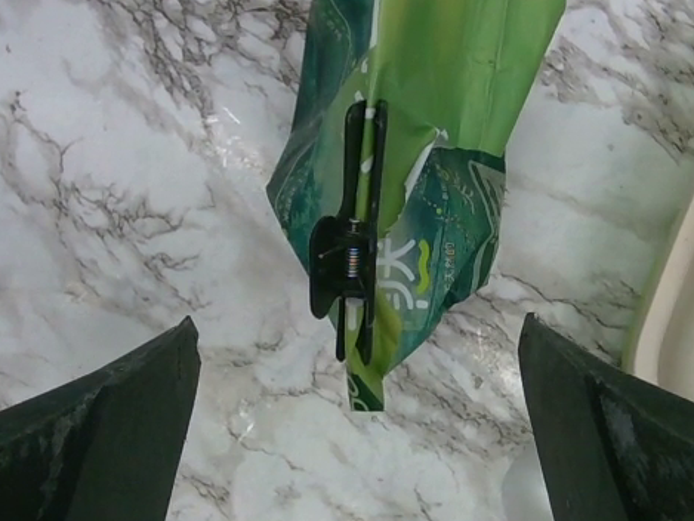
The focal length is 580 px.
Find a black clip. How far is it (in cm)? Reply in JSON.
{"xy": [342, 247], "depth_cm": 19.3}
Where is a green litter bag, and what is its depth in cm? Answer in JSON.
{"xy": [438, 5], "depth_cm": 21.5}
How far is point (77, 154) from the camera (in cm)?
39.1
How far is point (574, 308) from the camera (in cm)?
37.9
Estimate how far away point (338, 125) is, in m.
0.24
